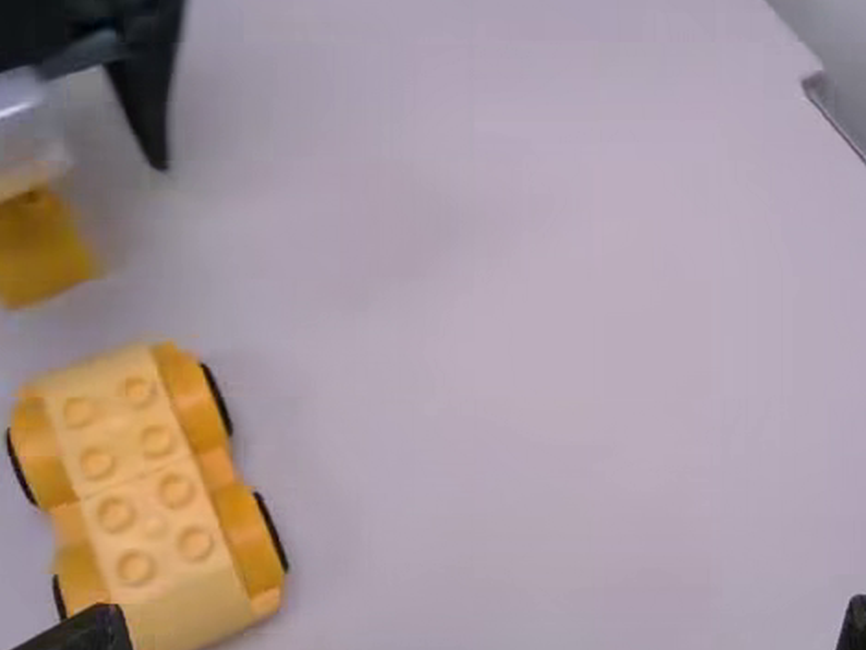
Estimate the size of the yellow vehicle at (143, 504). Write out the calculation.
Real span ≈ 8.9 cm
Endpoints: (91, 358), (195, 649)
Apparent span = √((195 − 91)² + (649 − 358)²) = 309 px
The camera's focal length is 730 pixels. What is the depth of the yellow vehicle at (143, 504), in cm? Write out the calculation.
Depth = focal length × real span ÷ apparent span = 730 × 8.9 ÷ 309 = 21.0 cm
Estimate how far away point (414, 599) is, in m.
0.243
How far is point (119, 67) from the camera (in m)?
0.240
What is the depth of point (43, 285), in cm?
24.8
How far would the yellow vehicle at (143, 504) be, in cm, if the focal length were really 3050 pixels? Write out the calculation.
Depth = focal length × real span ÷ apparent span = 3050 × 8.9 ÷ 309 = 87.8 cm
